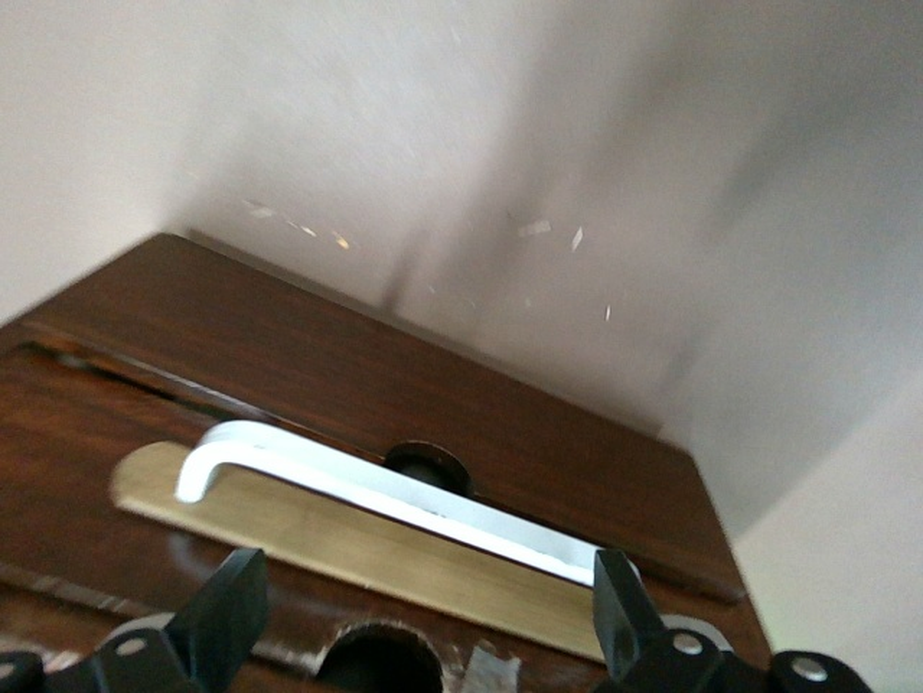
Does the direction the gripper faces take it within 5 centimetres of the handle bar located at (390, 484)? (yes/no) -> Yes
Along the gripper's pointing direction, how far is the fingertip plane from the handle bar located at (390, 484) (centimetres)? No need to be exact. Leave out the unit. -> 2
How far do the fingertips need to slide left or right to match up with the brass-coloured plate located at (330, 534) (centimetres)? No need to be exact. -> 4 left
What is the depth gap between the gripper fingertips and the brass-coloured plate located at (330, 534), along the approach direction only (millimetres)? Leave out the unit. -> 26
